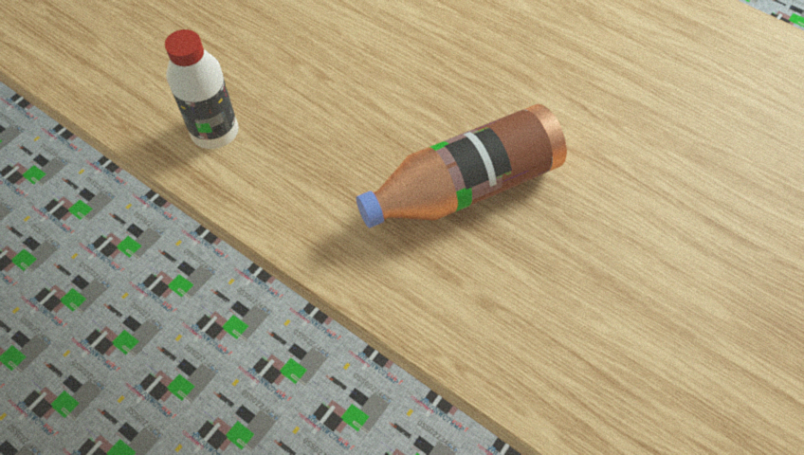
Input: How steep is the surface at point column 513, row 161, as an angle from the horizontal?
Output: Roughly 46 degrees
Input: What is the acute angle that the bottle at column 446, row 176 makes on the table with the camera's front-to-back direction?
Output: Roughly 62 degrees
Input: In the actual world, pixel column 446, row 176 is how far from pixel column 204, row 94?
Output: Roughly 224 millimeters
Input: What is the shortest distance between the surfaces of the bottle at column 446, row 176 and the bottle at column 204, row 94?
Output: Roughly 151 millimeters
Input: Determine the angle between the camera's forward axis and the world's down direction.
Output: Roughly 29 degrees
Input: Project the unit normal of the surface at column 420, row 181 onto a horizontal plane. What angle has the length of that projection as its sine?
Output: Roughly 31 degrees
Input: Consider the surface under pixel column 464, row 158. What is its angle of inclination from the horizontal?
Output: Roughly 11 degrees
